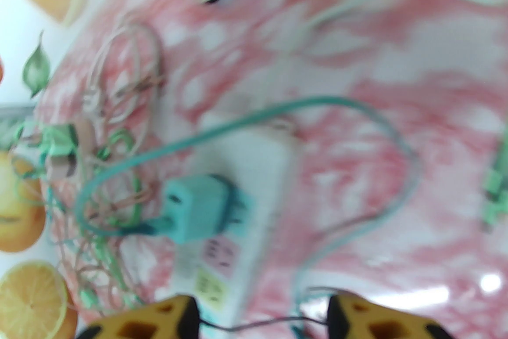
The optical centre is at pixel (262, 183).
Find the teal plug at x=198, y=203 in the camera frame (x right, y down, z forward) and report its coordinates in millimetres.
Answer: (-39, 21, 177)
